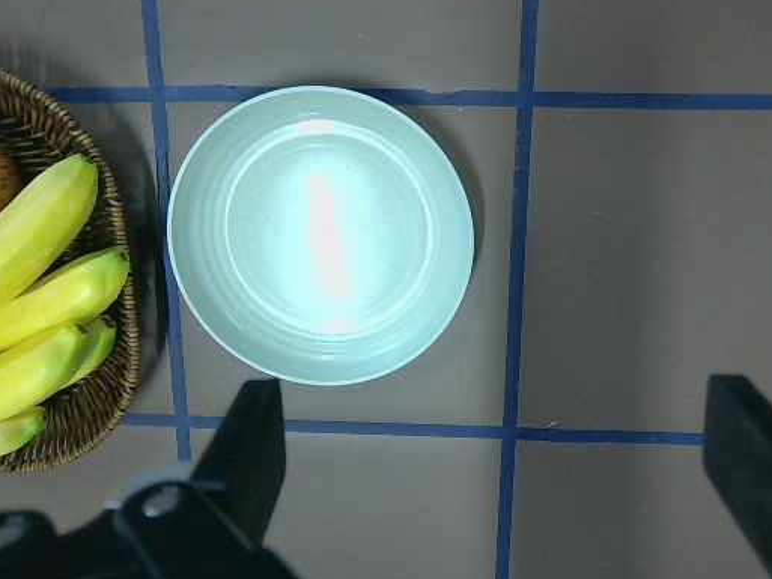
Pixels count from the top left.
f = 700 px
[request] Work out how far the plate near (x=321, y=227) is from the camera's viewpoint. Reply in plain English.
[reply] The plate near (x=321, y=227) sits about 467 millimeters away.
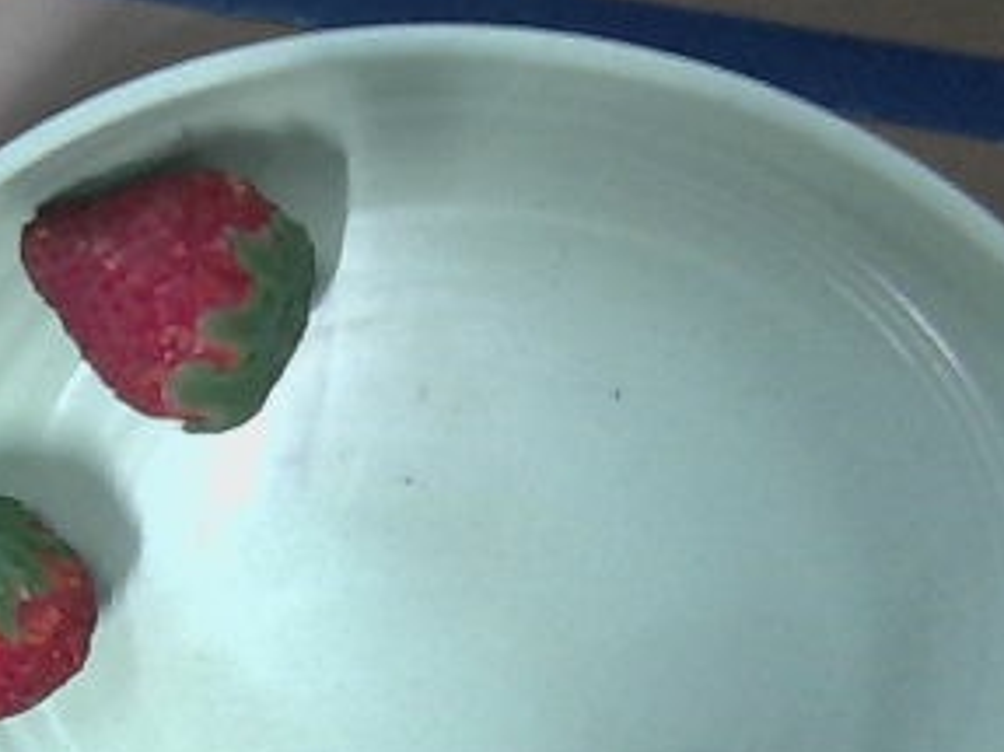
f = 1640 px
[request] Work out how far the strawberry near (x=180, y=274) is from the camera's viewpoint. Reply in plain English.
[reply] The strawberry near (x=180, y=274) sits about 191 millimeters away.
